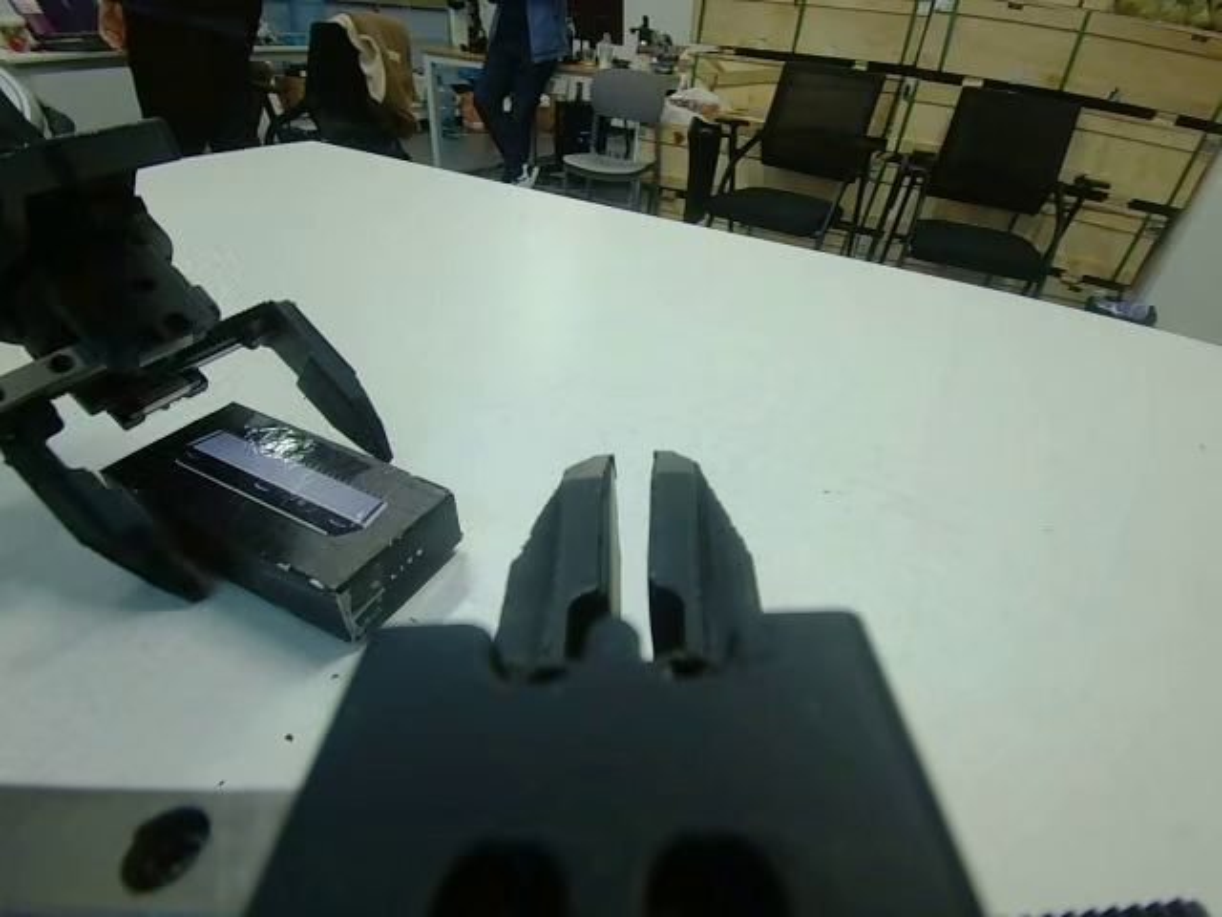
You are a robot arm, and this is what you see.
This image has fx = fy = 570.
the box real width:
0.06 meters
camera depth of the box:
0.18 meters
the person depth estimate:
3.11 meters
